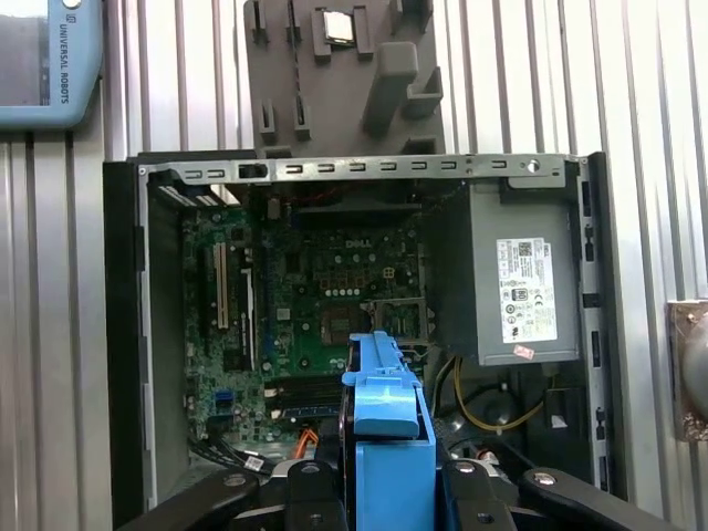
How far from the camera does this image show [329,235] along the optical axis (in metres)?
0.459

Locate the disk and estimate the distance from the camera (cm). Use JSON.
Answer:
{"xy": [384, 427], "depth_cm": 12.0}

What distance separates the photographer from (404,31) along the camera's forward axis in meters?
0.487

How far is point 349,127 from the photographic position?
478 millimetres

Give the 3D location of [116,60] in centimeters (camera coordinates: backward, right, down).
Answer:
(-46.9, -25.3, -22.7)

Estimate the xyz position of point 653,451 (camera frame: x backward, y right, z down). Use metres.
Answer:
(-0.502, 0.349, 0.210)

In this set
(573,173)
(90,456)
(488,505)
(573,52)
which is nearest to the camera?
(488,505)

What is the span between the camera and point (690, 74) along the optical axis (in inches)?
20.68

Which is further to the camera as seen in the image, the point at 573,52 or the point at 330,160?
the point at 573,52

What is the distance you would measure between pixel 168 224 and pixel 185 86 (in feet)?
0.543

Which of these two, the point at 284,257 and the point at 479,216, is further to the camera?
the point at 284,257

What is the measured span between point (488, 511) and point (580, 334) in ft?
0.911

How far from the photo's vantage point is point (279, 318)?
1.481 feet

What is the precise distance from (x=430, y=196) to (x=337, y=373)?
0.202m

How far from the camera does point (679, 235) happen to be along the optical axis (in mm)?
516

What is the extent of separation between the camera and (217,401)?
0.438 meters

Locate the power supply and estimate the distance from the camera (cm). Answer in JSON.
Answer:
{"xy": [514, 277], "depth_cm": 32.9}

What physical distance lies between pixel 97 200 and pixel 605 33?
61.3 cm

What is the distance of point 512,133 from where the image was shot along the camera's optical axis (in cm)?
50.4
